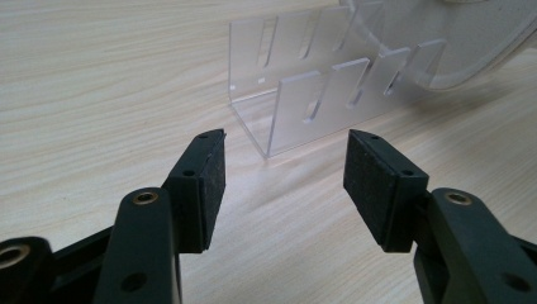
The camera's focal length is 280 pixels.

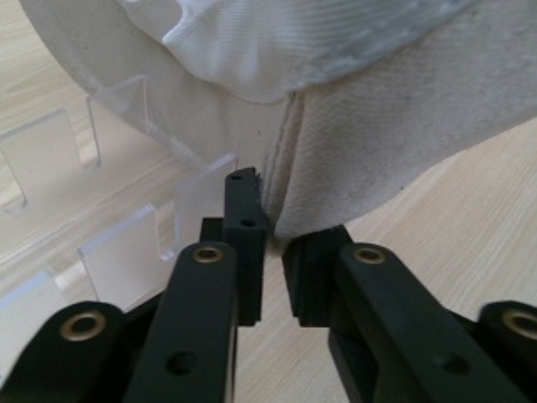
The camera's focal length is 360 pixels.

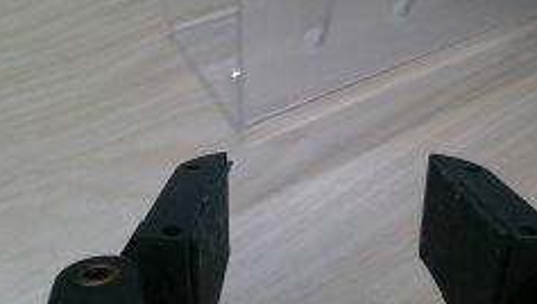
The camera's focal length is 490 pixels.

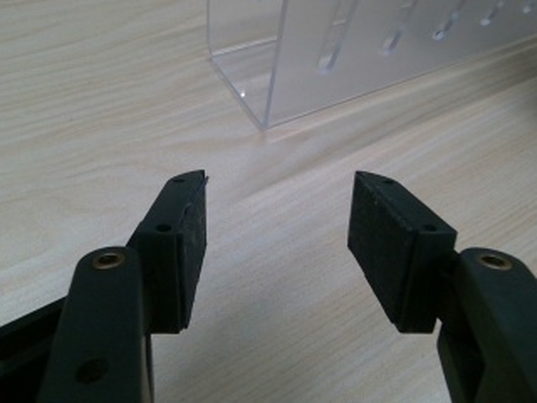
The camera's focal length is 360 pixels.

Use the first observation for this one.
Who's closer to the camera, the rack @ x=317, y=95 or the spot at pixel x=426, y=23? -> rack @ x=317, y=95
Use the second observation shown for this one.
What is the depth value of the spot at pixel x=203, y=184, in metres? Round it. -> 0.13
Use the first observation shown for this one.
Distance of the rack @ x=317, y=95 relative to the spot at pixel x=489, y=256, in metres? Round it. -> 0.13
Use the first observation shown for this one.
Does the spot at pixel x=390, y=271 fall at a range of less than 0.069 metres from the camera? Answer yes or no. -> No
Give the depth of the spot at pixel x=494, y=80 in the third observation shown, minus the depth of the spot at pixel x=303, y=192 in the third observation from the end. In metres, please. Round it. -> 0.13
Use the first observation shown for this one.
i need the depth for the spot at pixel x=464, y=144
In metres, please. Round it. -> 0.23
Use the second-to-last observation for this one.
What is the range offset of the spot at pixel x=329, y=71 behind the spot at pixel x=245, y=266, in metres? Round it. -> 0.04
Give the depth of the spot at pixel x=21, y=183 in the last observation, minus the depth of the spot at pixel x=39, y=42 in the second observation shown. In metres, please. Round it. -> -0.12
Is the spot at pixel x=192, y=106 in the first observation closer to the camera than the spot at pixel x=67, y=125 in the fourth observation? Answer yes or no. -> No
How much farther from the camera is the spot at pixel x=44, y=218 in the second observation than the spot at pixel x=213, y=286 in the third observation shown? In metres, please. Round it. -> 0.09
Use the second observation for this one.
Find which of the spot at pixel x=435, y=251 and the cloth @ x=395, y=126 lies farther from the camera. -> spot at pixel x=435, y=251
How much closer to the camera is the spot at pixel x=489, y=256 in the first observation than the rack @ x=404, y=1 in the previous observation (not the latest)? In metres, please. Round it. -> 0.13
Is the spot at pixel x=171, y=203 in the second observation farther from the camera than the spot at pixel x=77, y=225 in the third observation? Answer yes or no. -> Yes
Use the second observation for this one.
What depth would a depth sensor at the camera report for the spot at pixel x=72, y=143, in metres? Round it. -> 0.16
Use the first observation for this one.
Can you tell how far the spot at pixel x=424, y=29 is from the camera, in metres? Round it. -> 0.21
